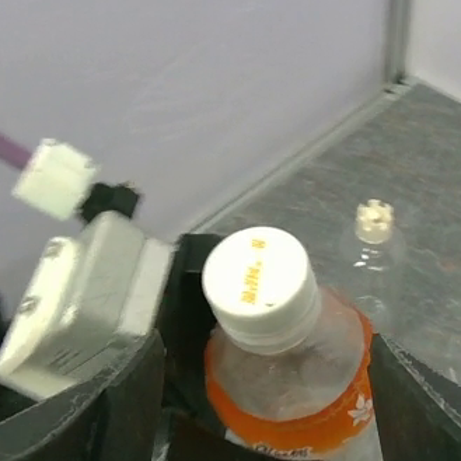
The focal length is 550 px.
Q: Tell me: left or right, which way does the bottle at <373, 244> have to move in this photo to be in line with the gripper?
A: Left
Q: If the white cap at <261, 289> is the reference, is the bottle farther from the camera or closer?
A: Farther
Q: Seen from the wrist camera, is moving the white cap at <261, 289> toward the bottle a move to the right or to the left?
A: Right
